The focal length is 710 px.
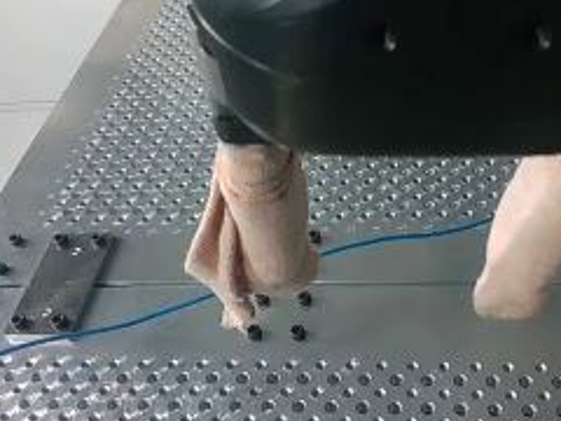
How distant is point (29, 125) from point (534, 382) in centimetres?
167.7

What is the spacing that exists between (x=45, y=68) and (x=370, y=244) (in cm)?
151.1

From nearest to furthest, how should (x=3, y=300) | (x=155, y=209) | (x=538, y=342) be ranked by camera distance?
(x=538, y=342)
(x=3, y=300)
(x=155, y=209)

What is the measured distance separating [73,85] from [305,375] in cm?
44.8

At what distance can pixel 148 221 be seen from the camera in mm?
593

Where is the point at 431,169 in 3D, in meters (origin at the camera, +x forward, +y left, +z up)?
(0.579, -0.125, 0.034)

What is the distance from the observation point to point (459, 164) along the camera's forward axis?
0.576 metres

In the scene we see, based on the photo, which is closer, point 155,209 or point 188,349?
point 188,349

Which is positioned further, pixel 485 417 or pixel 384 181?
pixel 384 181

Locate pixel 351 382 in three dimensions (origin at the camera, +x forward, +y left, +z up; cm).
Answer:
(44.6, -4.5, -10.9)

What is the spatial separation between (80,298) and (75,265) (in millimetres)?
35

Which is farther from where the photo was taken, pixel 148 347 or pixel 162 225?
pixel 162 225

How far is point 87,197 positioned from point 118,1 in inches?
45.39

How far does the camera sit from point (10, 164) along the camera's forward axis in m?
1.760

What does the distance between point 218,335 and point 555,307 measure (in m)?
0.229

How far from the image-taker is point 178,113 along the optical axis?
700 mm

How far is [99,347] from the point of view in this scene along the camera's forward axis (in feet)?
1.662

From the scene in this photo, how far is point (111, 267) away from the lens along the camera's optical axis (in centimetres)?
56.1

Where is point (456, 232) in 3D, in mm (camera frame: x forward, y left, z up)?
(521, -132, -17)

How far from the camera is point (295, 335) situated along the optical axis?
0.476 m

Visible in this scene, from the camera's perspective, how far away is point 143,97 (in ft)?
2.394

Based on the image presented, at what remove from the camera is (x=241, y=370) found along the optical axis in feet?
1.536

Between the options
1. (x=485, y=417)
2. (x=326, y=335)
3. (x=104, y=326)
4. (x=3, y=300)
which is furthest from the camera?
(x=3, y=300)
